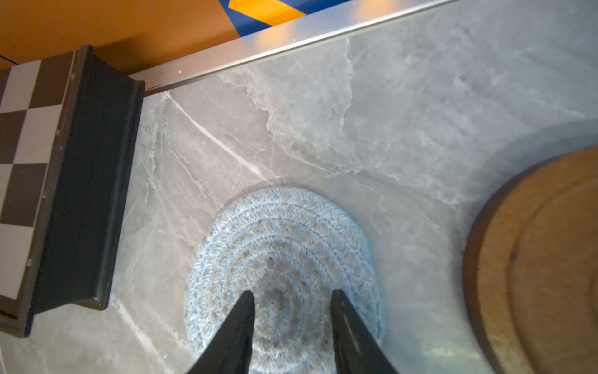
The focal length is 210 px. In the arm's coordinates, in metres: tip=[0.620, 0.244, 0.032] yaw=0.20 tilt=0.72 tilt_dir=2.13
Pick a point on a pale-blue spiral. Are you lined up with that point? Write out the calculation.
Pale-blue spiral: at (281, 259)
Where the gripper would land if lowered vertically: (299, 296)
Gap right in the picture ≈ -0.010 m
Gap up in the picture ≈ 0.016 m
Picture right, in the arm's axes = (cos(yaw), sin(yaw)) = (cos(0.20), sin(0.20)) = (0.980, 0.199)
Picture up, in the arm's axes = (-sin(yaw), cos(yaw)) = (-0.199, 0.980)
Move = gap right × picture right + gap up × picture up = -0.010 × (0.980, 0.199) + 0.016 × (-0.199, 0.980) = (-0.013, 0.014) m
New position = tip + move = (0.620, 0.244) + (-0.013, 0.014) = (0.607, 0.258) m
Distance to move = √((-0.013)² + 0.014²) = 0.019 m
Lined up (within 0.02 m)? 0.019 < 0.02, so yes
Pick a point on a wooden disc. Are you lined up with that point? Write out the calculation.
Wooden disc: at (538, 268)
Where the gripper would land if lowered vertically: (299, 296)
Gap right in the picture ≈ 0.092 m
Gap up in the picture ≈ 0.018 m
Picture right, in the arm's axes = (cos(yaw), sin(yaw)) = (cos(0.20), sin(0.20)) = (0.980, 0.199)
Picture up, in the arm's axes = (-sin(yaw), cos(yaw)) = (-0.199, 0.980)
Move = gap right × picture right + gap up × picture up = 0.092 × (0.980, 0.199) + 0.018 × (-0.199, 0.980) = (0.087, 0.036) m
New position = tip + move = (0.620, 0.244) + (0.087, 0.036) = (0.707, 0.280) m
Distance to move = √(0.087² + 0.036²) = 0.094 m
Lined up (within 0.02 m)? 0.094 ≥ 0.02, so no
